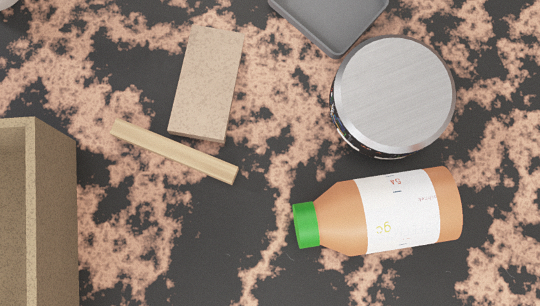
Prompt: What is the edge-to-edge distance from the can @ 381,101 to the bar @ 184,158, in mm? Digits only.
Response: 77

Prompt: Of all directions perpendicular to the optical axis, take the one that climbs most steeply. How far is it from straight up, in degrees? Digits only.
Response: 81

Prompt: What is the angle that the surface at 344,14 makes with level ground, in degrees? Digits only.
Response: 0

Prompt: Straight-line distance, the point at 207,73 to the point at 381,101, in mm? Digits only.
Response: 127

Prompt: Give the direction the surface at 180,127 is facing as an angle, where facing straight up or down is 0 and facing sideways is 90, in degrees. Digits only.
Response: 9

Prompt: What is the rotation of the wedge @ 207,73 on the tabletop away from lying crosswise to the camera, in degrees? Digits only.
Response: 80

